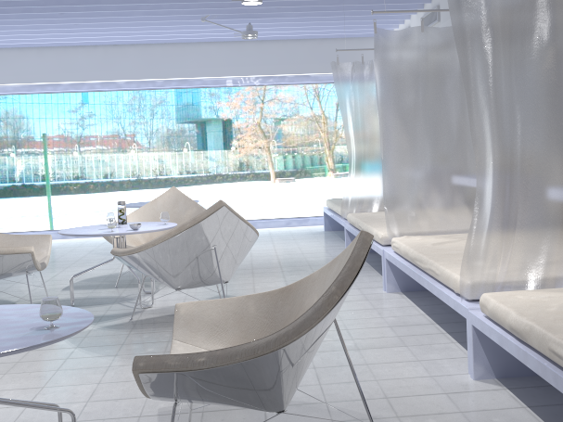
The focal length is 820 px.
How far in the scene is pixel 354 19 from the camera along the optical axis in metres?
9.23

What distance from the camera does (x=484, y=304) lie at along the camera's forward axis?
11.1 ft

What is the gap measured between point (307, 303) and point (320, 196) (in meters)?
9.62

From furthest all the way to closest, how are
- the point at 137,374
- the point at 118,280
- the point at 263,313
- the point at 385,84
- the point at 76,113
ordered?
the point at 76,113
the point at 118,280
the point at 385,84
the point at 263,313
the point at 137,374

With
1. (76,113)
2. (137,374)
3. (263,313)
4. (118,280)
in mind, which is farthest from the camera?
(76,113)

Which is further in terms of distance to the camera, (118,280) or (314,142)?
(314,142)

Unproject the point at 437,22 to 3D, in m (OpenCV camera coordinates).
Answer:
(1.53, -1.85, 7.97)

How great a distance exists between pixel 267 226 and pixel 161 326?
5899 mm

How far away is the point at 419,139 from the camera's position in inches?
227

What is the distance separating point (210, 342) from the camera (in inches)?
121

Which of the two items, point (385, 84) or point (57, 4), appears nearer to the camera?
point (385, 84)

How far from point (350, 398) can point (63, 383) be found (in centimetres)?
138

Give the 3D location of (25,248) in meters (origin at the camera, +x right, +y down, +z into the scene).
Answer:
(-1.69, 0.24, 5.56)

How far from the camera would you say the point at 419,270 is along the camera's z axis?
478cm

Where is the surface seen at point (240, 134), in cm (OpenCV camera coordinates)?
(-61, -115, 1245)

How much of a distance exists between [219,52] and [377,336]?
6.81 metres

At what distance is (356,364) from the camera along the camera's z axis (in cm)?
395

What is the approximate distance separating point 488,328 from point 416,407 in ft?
1.40

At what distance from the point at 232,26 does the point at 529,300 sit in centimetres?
693

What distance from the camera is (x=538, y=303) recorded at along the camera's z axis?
3.15 m

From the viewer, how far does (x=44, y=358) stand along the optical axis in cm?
442

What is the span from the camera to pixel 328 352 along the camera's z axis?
4190mm
